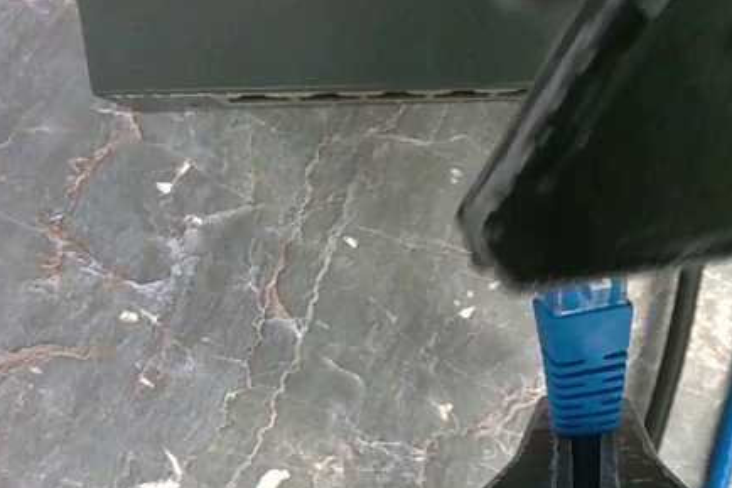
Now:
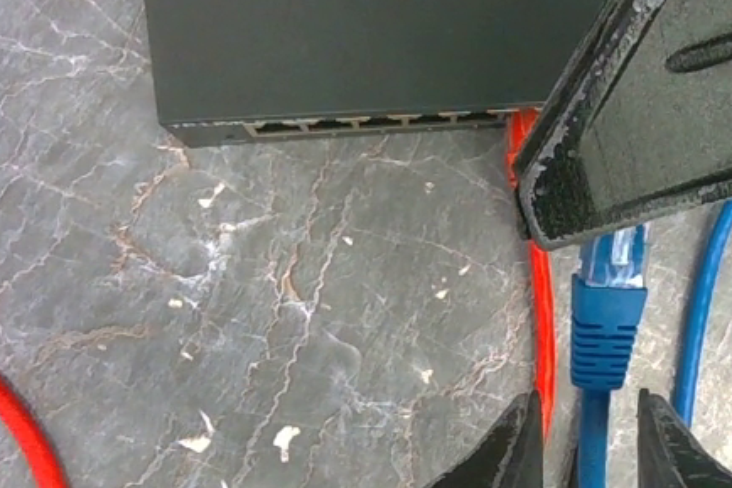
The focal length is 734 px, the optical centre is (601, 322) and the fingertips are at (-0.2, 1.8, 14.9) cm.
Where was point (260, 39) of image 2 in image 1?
out of view
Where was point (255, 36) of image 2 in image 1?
out of view
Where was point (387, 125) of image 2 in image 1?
[404, 98]
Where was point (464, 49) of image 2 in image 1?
[514, 2]
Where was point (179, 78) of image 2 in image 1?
[121, 30]
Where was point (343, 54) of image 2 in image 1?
[348, 2]
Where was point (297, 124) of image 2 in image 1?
[285, 96]
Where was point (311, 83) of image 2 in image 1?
[302, 44]
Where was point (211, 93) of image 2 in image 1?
[166, 52]
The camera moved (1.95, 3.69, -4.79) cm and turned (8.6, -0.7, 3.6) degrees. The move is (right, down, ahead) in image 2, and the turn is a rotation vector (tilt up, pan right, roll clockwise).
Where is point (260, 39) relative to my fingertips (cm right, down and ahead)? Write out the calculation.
In image 1: out of view, so can't triangulate
Depth: about 20.1 cm
Right of the camera = (x - centre x) * depth / focal length = (260 - 601) * 20.1 / 734 = -9.3 cm
Down from the camera = (y - centre y) * depth / focal length = (39 - 322) * 20.1 / 734 = -7.7 cm
Offset = (right, down, depth) - fingertips = (-9.3, -7.7, 20.1) - (-0.2, 1.8, 14.9) = (-9.1, -9.5, 5.2) cm
Would closing now pinch that exact spot? no
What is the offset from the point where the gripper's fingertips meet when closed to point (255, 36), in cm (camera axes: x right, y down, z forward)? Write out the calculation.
In image 1: out of view, so can't triangulate
Depth: about 20.0 cm
Right of the camera = (x - centre x) * depth / focal length = (255 - 601) * 20.0 / 734 = -9.4 cm
Down from the camera = (y - centre y) * depth / focal length = (36 - 322) * 20.0 / 734 = -7.8 cm
Offset = (right, down, depth) - fingertips = (-9.4, -7.8, 20.0) - (-0.2, 1.8, 14.9) = (-9.2, -9.6, 5.1) cm
Would closing now pinch that exact spot? no
